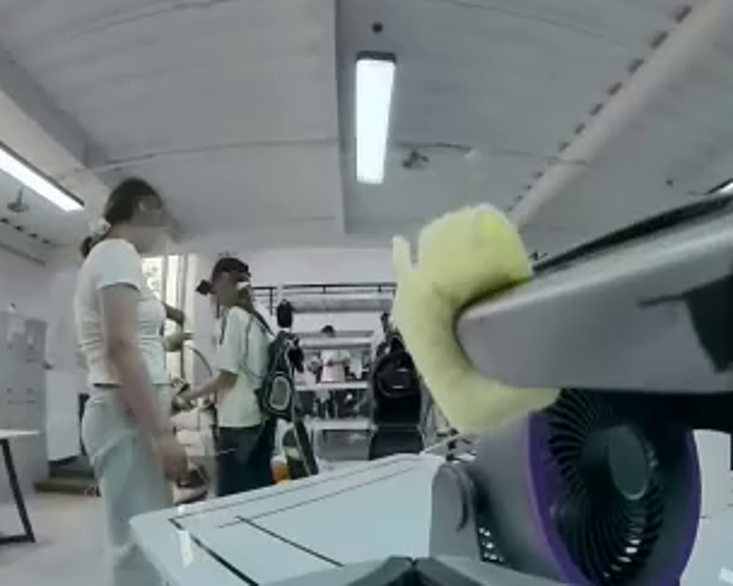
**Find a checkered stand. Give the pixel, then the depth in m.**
No checkered stand in view.

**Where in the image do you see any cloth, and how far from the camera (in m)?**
[432, 307], 0.1 m

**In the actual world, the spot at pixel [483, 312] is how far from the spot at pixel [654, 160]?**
Roughly 3.9 m.

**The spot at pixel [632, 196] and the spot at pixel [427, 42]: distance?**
Roughly 2.9 m.

